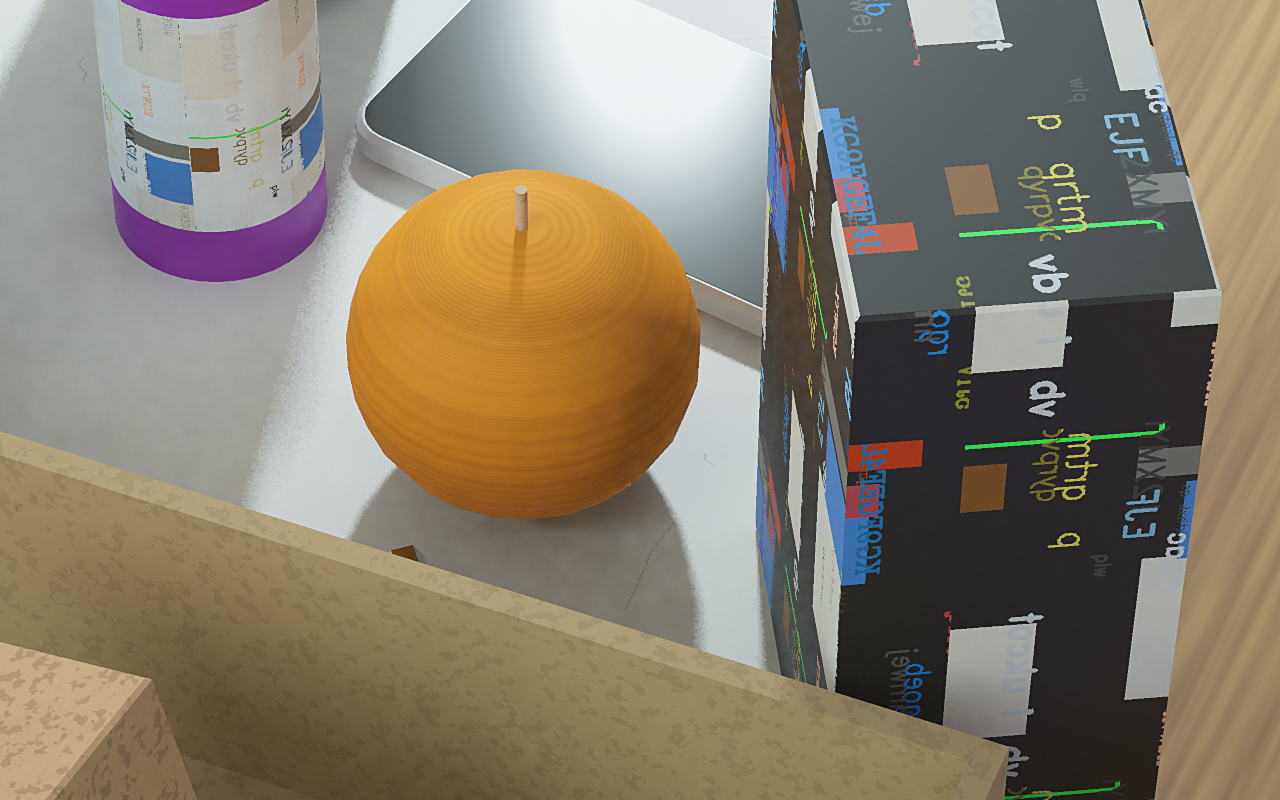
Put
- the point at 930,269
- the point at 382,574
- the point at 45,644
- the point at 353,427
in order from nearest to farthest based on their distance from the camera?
the point at 930,269 → the point at 382,574 → the point at 45,644 → the point at 353,427

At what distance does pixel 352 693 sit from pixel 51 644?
0.066 meters

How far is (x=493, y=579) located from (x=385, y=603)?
3.76 inches

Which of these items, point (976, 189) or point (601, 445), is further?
point (601, 445)

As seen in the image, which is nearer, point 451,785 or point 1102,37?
point 1102,37

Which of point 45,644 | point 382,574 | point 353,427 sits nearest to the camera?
point 382,574

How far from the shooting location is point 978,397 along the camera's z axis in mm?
790

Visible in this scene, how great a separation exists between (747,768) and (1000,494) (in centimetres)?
7.6

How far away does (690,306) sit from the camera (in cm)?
94.0

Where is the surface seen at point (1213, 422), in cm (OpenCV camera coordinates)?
(11.9, 0.5, 98.4)

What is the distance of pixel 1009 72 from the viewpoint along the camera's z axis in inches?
32.07

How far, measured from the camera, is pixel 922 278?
78.0 cm

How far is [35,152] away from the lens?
1035 millimetres

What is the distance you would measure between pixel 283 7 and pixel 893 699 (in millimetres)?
213

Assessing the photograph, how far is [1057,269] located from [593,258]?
16.2cm

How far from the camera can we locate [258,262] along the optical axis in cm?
100.6

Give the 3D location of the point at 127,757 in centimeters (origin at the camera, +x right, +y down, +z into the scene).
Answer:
(-8.6, 6.0, 79.5)

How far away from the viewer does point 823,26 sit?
0.823 metres

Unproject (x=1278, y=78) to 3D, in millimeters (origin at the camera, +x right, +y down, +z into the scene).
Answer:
(143, -72, 1057)

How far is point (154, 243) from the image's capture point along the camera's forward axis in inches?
39.53

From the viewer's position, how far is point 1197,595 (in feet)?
3.119

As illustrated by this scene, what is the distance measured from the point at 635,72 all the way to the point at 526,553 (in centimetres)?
13.7
